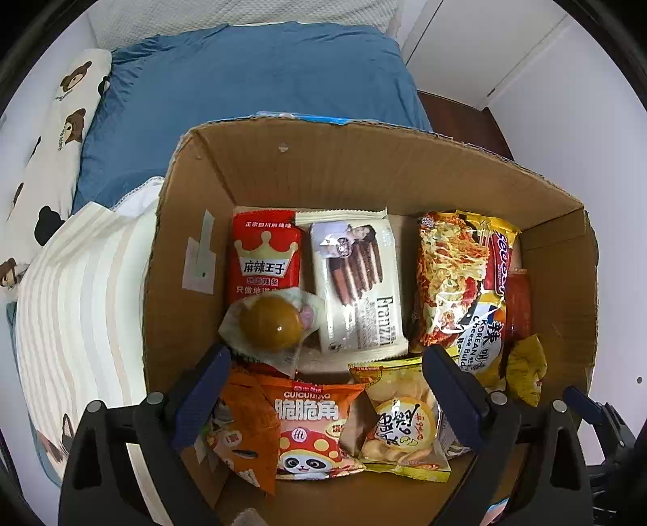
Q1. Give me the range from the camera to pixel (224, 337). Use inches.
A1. ~6.3 inches.

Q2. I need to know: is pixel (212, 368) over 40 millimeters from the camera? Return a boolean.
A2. True

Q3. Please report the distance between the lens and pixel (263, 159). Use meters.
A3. ~0.129 meters.

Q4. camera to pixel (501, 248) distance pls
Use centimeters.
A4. ~17.7 centimeters.

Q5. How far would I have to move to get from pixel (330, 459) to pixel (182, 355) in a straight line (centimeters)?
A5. ~12.1 centimeters.

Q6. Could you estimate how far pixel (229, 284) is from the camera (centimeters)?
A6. ~17.9 centimeters.

